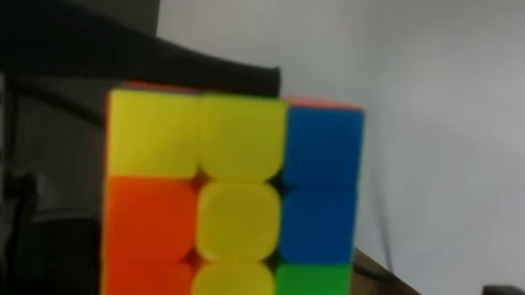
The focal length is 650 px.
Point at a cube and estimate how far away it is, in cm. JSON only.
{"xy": [231, 191], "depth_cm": 12.8}
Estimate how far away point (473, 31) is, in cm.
41.8
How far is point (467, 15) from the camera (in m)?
0.421
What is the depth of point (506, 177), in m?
0.401
